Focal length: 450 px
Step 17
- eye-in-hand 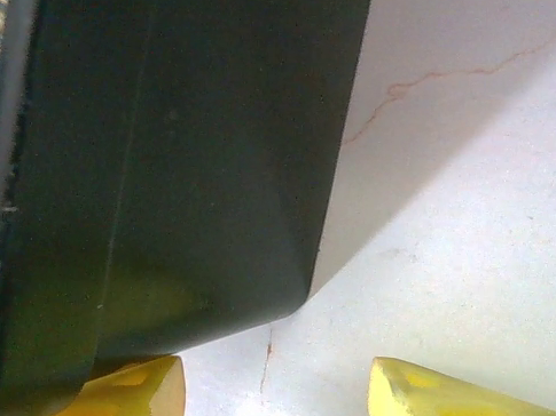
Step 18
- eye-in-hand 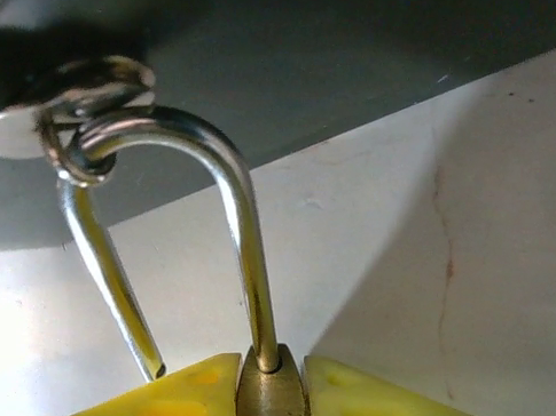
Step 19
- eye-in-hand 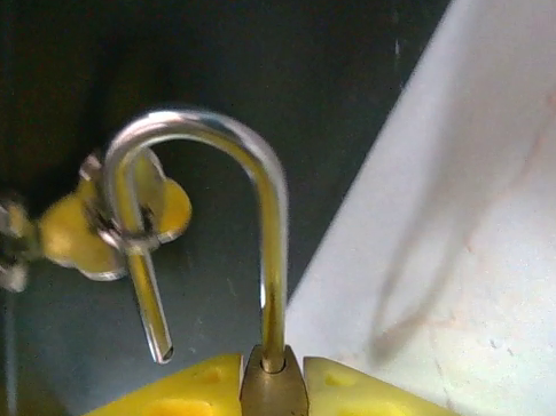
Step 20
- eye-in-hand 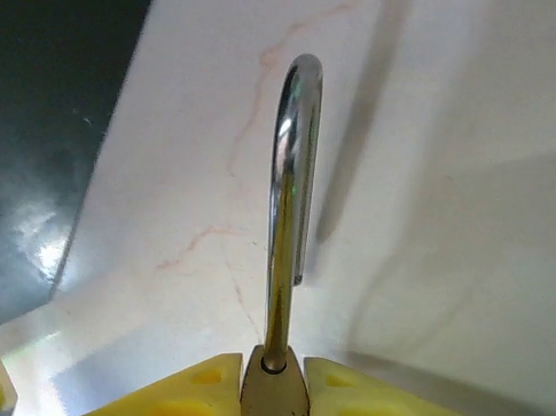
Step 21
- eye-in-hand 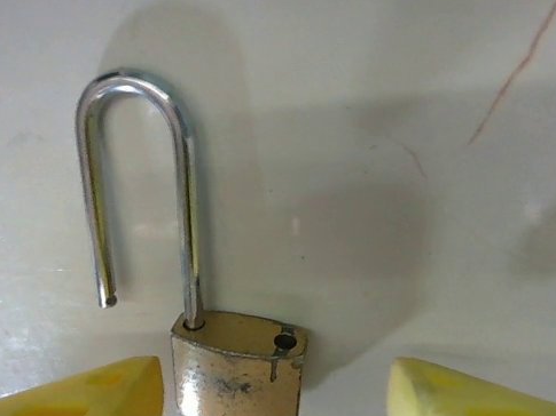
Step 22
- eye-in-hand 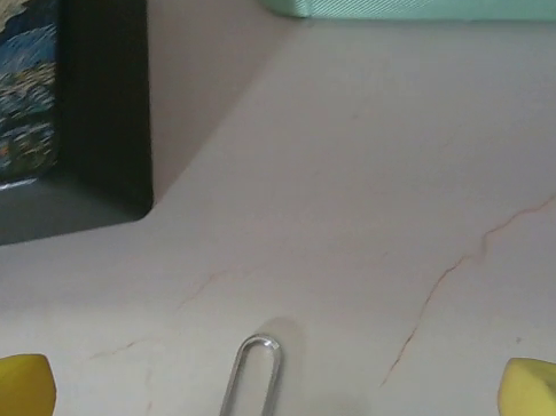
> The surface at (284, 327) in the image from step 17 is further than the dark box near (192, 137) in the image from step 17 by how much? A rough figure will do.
5 centimeters
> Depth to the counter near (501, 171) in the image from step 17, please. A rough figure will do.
10 centimeters
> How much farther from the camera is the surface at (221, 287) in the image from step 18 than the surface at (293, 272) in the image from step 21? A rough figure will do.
2 centimeters
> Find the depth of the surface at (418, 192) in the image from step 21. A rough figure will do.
8 centimeters
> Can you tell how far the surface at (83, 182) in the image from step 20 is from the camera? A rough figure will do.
15 centimeters
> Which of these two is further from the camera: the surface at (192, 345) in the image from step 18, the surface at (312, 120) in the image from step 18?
The surface at (192, 345) in the image from step 18
